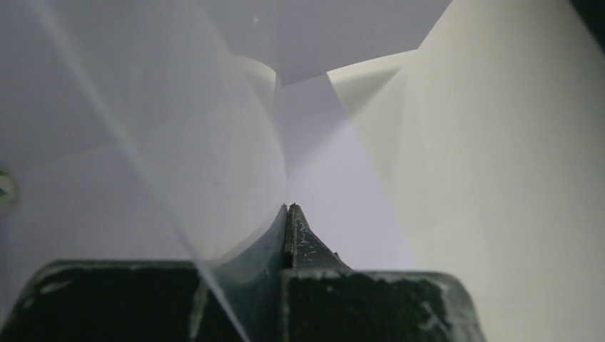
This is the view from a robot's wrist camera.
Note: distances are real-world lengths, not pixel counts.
the spot at column 570, row 313 to the spot at column 406, row 223 dist: 0.542 metres
range to the spot at column 567, row 269: 0.922 metres
the spot at column 70, row 152 depth (from camera): 0.741 metres
distance camera to the spot at column 406, row 223: 0.888 metres
camera-to-spot at column 570, row 313 distance: 0.882 metres
the spot at column 285, row 118 vs the spot at column 548, row 88 farther: the spot at column 548, row 88
depth reading for the spot at column 17, row 188: 0.707 metres
